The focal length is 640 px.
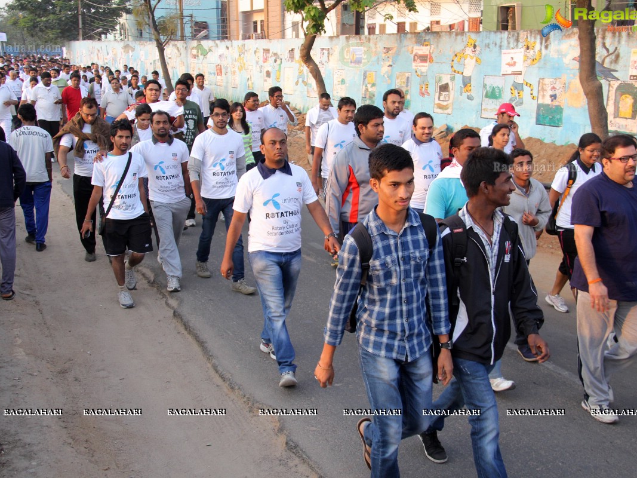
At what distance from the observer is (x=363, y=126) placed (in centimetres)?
613

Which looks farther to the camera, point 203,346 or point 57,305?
point 57,305

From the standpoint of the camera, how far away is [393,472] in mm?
3360

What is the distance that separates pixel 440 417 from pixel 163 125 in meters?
4.70

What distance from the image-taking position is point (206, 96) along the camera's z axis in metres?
13.7

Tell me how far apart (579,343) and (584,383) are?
30 centimetres

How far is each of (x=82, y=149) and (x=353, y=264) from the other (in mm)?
5863

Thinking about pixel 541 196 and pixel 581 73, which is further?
pixel 581 73

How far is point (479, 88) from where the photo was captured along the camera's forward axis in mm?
15166

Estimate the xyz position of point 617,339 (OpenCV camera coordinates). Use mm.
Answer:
(2207, 744, 4725)

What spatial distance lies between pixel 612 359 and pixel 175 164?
4.93 m

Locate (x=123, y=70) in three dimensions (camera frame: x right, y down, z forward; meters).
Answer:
(-12.64, -10.92, 41.69)

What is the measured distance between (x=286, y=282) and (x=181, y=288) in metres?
2.47

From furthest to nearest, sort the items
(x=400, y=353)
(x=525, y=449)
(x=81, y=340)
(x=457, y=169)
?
(x=81, y=340) > (x=457, y=169) > (x=525, y=449) > (x=400, y=353)

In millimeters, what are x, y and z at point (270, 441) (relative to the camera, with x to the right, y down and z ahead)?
(-325, 1375, 4371)

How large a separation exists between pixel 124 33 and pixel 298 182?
181ft

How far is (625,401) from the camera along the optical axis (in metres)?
4.81

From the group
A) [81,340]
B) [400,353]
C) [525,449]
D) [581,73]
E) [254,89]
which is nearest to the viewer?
[400,353]

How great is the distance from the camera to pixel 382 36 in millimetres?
18296

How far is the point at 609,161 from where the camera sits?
4.29 m

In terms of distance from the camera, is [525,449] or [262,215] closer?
[525,449]

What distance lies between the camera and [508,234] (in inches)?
134

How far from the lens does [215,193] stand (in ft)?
23.8
